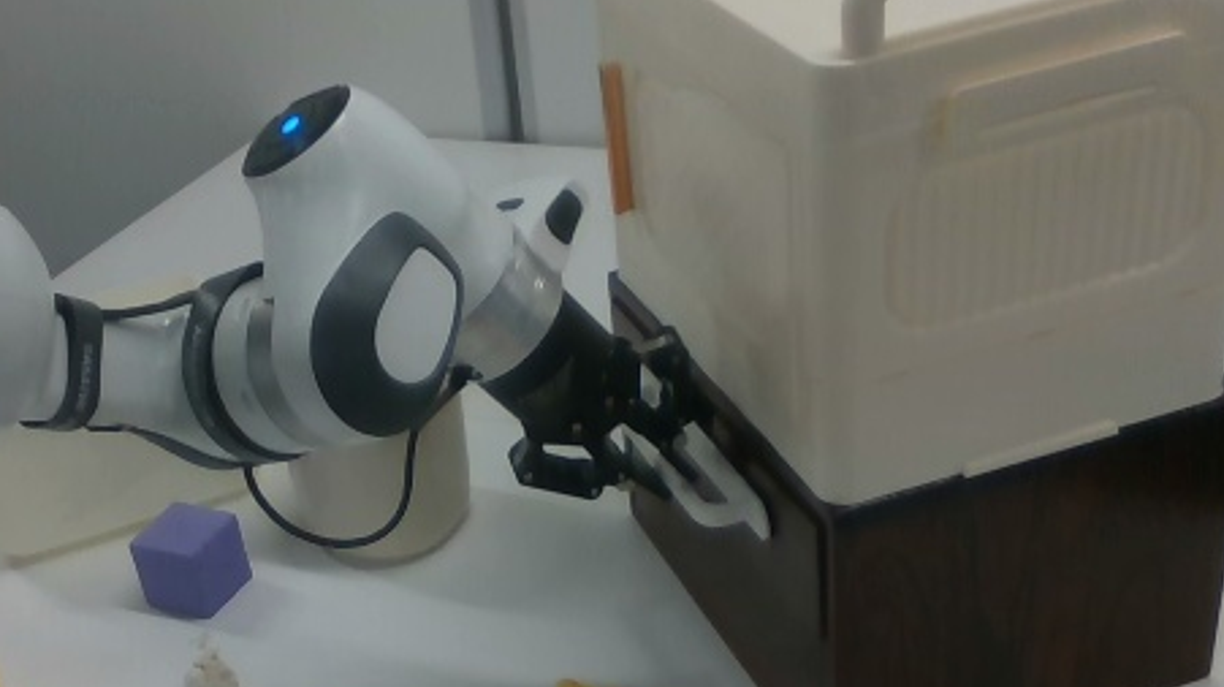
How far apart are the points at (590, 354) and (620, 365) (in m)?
0.036
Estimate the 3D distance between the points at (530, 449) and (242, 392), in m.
0.232
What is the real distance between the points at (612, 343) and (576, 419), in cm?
5.2
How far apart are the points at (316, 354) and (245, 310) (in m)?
0.059
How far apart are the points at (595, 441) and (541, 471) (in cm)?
3.9
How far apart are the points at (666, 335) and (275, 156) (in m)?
0.279
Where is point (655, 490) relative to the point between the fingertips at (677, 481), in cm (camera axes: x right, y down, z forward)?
-1.6, 0.5, -1.5
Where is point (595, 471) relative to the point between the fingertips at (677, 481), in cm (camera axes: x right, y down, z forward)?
-5.4, -0.6, -2.8
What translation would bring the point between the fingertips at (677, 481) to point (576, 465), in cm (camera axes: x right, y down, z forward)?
-6.5, -1.0, -1.8
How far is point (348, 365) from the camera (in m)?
0.791
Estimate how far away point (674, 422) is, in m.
1.002
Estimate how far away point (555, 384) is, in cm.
93.1
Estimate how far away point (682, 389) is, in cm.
98.7
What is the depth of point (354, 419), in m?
0.804
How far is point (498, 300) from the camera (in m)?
0.881
